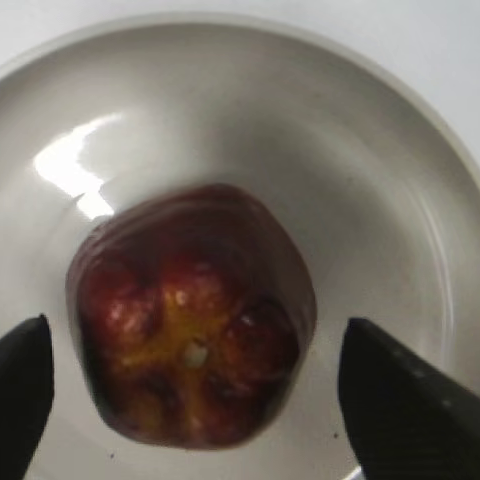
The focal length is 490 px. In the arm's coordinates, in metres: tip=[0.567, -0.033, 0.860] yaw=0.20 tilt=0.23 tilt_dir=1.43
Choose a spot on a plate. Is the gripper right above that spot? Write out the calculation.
Plate: pixel (385, 170)
Spot straight below the gripper: (180, 291)
Offset right in the image ~ 0.070 m
Offset up in the image ~ 0.042 m
Image right, in the arm's axes = (cos(yaw), sin(yaw)) = (cos(0.20), sin(0.20)) = (0.980, 0.199)
Image up, in the arm's axes = (-sin(yaw), cos(yaw)) = (-0.199, 0.980)
Move = offset right * image right + offset up * image up = 0.070 * (0.980, 0.199) + 0.042 * (-0.199, 0.980) = (0.060, 0.055) m
New position = tip + move = (0.567, -0.033) + (0.060, 0.055) = (0.627, 0.022) m
Length of the move = sqrt(0.060**2 + 0.055**2) = 0.081 m
Lined up (within 0.02 m)? 0.081 >= 0.02, so no
